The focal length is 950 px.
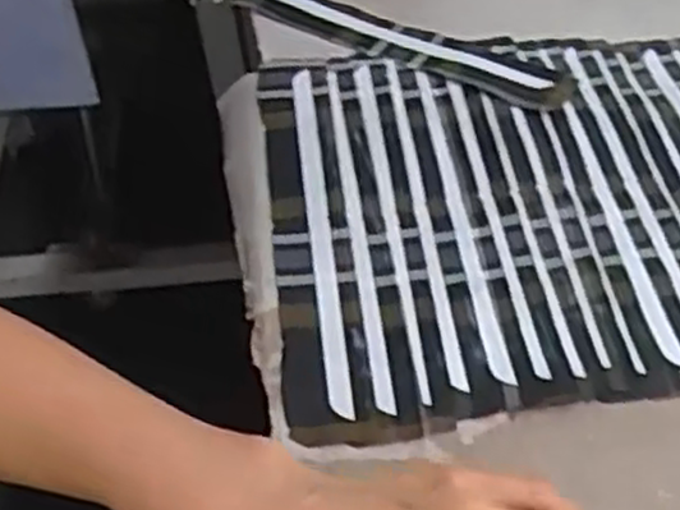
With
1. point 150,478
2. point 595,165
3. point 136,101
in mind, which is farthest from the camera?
point 136,101

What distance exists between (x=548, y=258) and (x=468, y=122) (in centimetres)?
10.5

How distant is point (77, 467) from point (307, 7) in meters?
0.36

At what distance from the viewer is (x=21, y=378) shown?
0.36 m

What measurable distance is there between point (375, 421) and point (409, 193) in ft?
0.45

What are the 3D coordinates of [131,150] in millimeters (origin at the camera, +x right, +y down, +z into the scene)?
(-316, -158, 1507)

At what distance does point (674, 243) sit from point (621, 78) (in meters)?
0.13

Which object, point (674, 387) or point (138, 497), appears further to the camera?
point (674, 387)

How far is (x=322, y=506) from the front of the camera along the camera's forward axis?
32.1cm

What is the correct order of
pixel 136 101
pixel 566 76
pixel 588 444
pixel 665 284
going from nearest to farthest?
pixel 588 444 → pixel 665 284 → pixel 566 76 → pixel 136 101

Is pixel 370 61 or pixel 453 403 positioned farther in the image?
pixel 370 61

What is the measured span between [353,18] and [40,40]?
1.458 feet

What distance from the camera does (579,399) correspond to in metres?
0.42

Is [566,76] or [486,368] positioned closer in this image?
[486,368]

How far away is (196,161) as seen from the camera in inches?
58.60

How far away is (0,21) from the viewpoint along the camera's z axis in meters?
0.93

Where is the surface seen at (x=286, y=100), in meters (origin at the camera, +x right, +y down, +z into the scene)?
(-0.029, -0.087, 0.554)

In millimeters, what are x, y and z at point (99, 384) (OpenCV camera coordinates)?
(-92, 50, 373)

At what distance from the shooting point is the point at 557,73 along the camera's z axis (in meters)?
0.57

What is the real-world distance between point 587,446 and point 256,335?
6.31 inches

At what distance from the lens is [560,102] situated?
1.773ft

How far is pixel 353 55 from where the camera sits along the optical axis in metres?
0.58

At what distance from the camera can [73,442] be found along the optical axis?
350 millimetres
